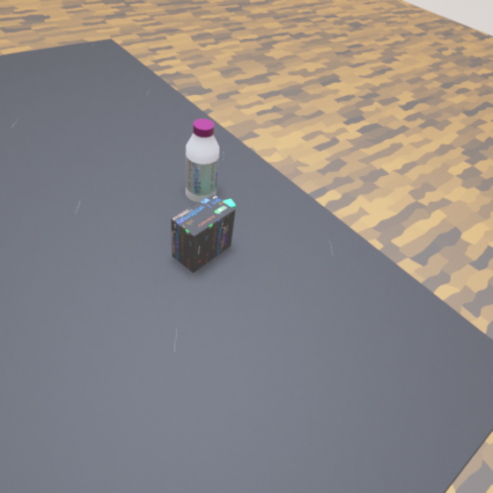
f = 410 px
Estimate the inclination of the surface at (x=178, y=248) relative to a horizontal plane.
Roughly 90 degrees.
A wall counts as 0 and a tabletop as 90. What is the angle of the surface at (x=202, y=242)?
Roughly 0 degrees.
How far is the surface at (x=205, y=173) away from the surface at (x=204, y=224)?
Roughly 12.8 centimeters.
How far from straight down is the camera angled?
Roughly 44 degrees.
